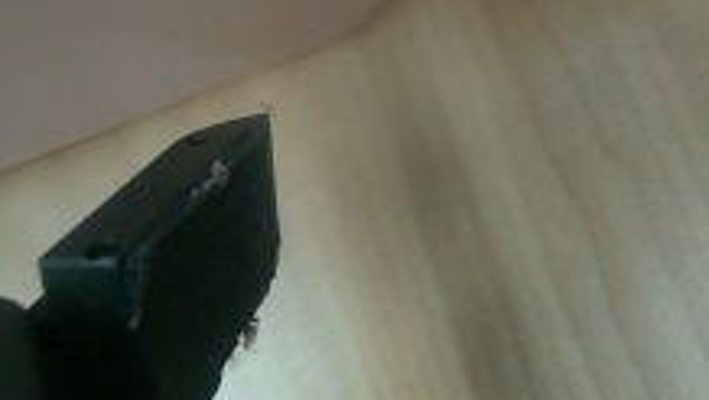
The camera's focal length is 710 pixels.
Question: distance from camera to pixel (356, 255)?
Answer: Roughly 188 mm.

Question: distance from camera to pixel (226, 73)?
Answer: Roughly 179 mm.

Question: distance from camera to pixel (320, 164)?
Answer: Roughly 190 mm.

